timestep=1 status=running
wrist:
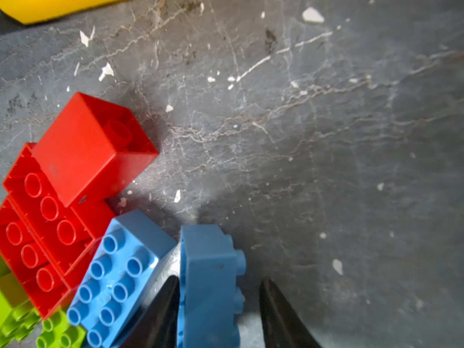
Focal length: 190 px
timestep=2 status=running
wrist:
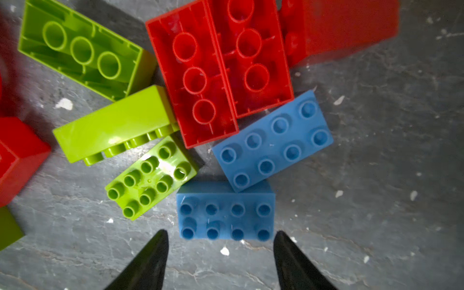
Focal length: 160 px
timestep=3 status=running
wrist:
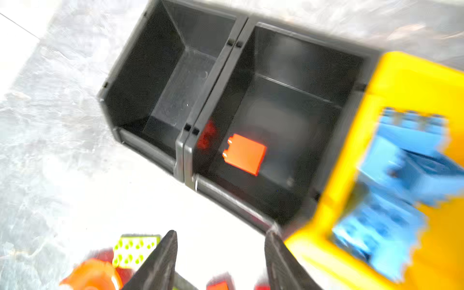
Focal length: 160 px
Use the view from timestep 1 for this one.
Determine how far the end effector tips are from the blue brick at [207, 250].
27 mm
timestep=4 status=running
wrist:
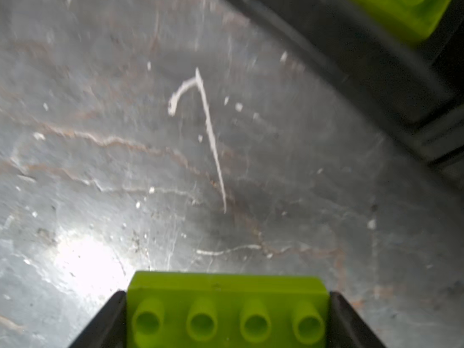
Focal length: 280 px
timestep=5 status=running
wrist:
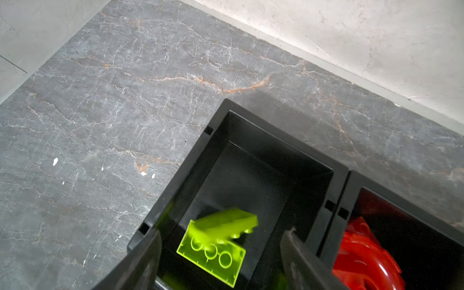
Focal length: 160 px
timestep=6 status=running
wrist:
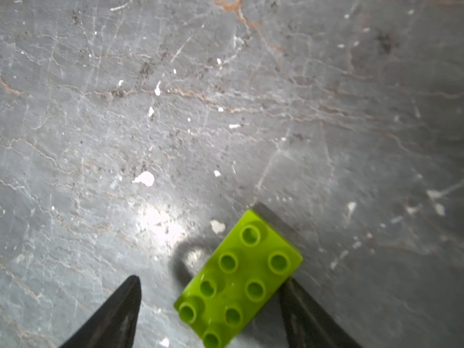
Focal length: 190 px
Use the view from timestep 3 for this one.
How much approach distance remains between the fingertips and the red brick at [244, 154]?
93 mm
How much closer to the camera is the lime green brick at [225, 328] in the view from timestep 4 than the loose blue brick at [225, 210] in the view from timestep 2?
21 mm
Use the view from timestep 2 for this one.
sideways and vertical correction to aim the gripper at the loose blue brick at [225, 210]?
3 mm to the right / 5 mm up
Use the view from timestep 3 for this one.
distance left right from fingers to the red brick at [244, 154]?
26 mm to the right
